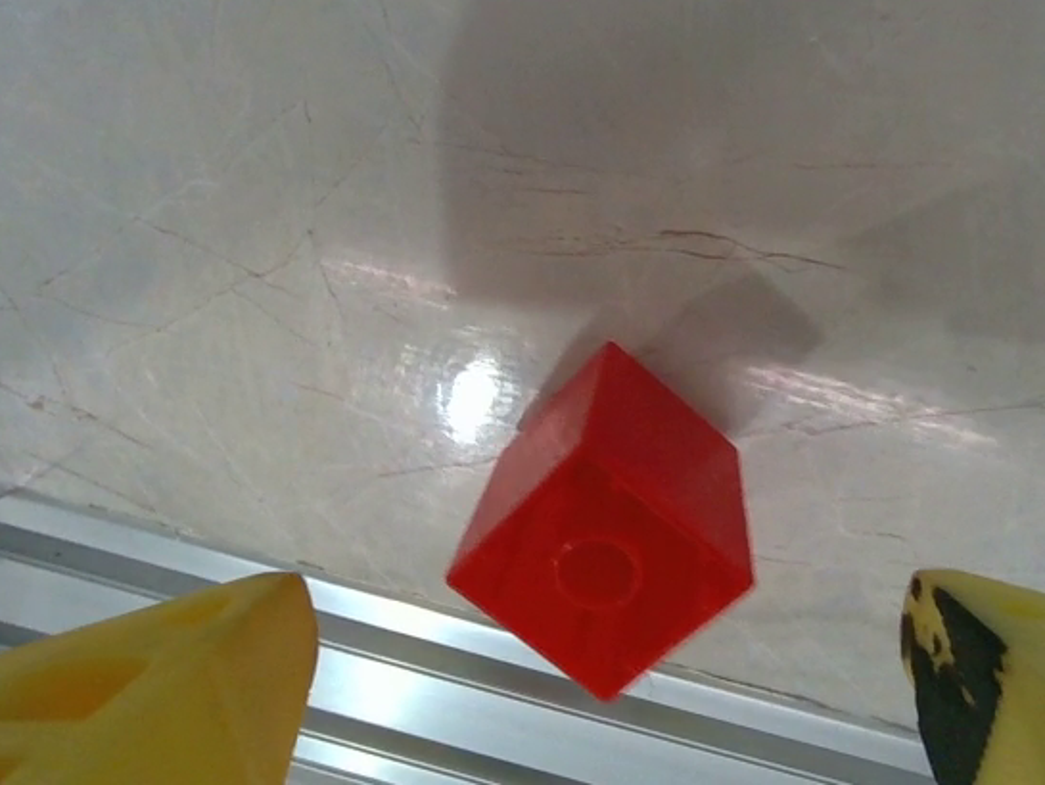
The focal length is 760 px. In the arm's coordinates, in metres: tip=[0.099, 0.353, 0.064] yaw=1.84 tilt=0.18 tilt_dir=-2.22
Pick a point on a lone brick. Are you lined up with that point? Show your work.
Lone brick: pixel (604, 544)
Spot straight below the gripper: (615, 557)
Error right in the picture ≈ -0.001 m
Error up in the picture ≈ 0.002 m
Picture right, in the arm's axes = (cos(yaw), sin(yaw)) = (cos(1.84), sin(1.84)) = (-0.266, 0.964)
Picture up, in the arm's axes = (-sin(yaw), cos(yaw)) = (-0.964, -0.266)
Move = error right × picture right + error up × picture up = -0.001 × (-0.266, 0.964) + 0.002 × (-0.964, -0.266) = (-0.002, -0.001) m
Target = tip + move = (0.099, 0.353) + (-0.002, -0.001) = (0.097, 0.352) m
Distance to move = √((-0.002)² + (-0.001)²) = 0.002 m
Lined up (within 0.02 m)? 0.002 < 0.02, so yes
